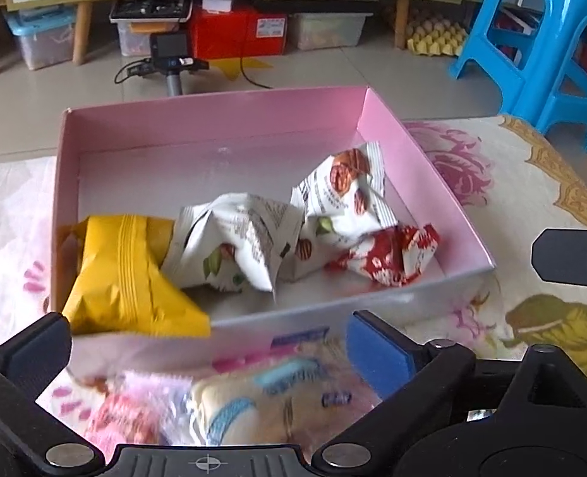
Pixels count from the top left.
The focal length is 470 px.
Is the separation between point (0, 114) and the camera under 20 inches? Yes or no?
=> No.
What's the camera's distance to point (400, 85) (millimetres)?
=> The camera is 1147 millimetres from point (400, 85).
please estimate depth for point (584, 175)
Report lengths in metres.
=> I'd estimate 1.053 metres.
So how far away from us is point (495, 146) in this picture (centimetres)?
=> Point (495, 146) sits about 45.1 centimetres away.
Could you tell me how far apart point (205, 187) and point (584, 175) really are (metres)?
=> Close to 1.100 metres.
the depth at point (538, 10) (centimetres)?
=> It's roughly 126.4 centimetres from the lens.
